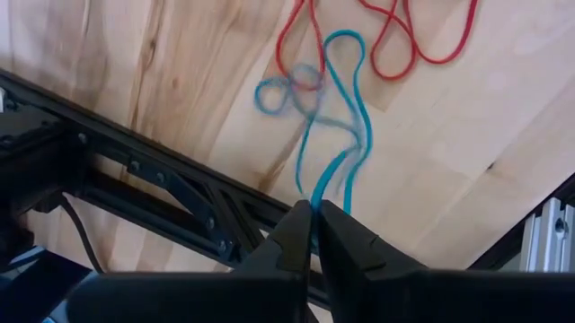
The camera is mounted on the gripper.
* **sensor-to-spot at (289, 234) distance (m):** 0.08
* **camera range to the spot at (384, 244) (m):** 0.07
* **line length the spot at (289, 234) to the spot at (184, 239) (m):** 0.20
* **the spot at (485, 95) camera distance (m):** 0.19
